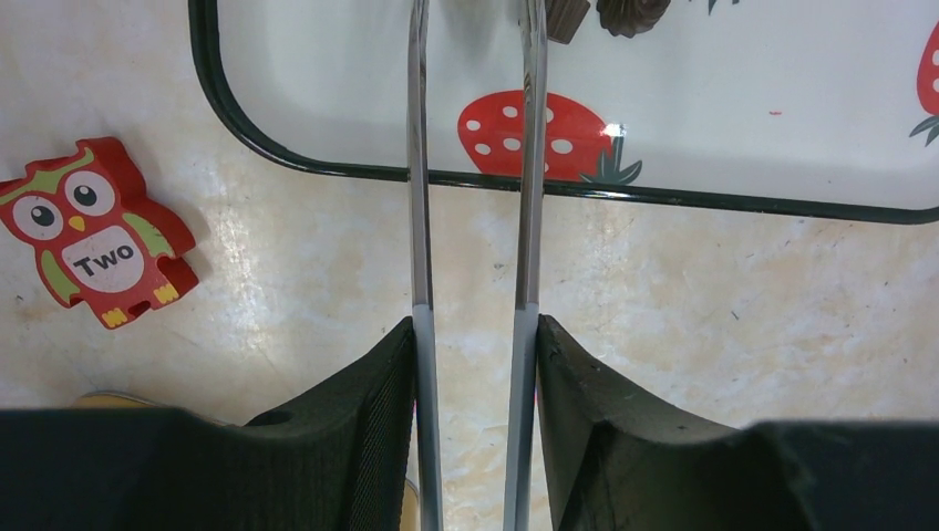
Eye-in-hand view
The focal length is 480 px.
Input: To slide the red owl toward the centre of the photo, which side of it should I push, right or left?
A: right
B: left
Output: B
Input: If the white strawberry-print tray located at column 761, row 107 were slid straight up to the top edge of the photo, would it still be in the right half?
A: yes
B: no
Output: A
Input: If this image were split down the middle into two tiles, which tile would lack the red owl, right or left?
A: left
B: right
Output: B
